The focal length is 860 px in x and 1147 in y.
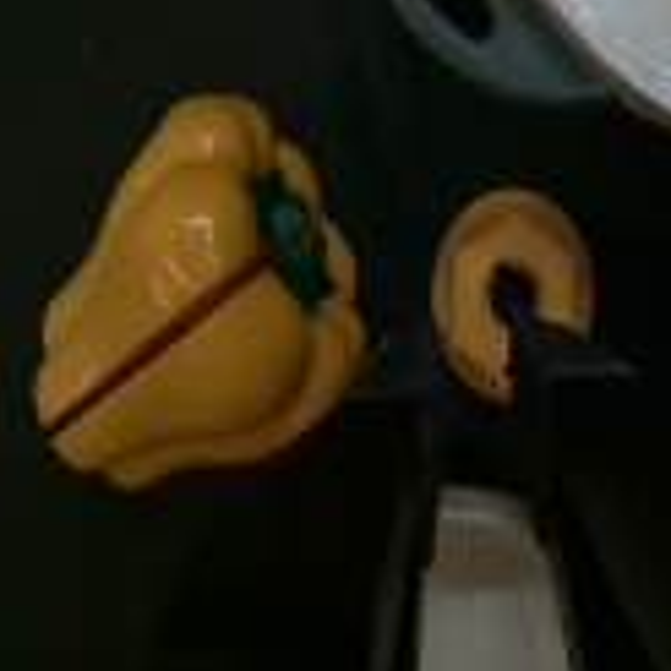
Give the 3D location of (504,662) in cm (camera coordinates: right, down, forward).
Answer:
(3.6, 5.1, 18.0)

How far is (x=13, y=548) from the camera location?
0.669ft

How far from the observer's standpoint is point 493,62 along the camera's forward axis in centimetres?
13.9

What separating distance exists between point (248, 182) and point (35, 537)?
88 millimetres

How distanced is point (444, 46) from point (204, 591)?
8.6cm

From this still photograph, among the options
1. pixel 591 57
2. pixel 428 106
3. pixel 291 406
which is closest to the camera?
pixel 591 57

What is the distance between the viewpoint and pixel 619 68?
0.414ft

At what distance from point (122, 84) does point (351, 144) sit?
2.07 inches

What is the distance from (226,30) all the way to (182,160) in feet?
0.14

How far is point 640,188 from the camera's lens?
17.6 cm

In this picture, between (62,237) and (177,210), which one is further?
(62,237)

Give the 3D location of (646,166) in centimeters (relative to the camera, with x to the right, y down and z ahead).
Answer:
(6.6, -2.7, 17.6)

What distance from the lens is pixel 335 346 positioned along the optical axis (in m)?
0.16

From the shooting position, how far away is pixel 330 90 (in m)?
0.19

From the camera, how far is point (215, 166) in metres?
0.15

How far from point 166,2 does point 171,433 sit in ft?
0.25

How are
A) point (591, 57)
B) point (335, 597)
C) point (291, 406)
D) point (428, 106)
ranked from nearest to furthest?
point (335, 597) → point (591, 57) → point (291, 406) → point (428, 106)

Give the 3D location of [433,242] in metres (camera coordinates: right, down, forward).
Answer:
(0.021, -0.015, 0.184)

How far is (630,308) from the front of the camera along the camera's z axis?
0.583ft

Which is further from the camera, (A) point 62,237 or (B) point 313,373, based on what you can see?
(A) point 62,237

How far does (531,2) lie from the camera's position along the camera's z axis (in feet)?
0.45

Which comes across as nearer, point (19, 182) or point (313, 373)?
point (313, 373)

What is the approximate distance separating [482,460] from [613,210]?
1.93 inches
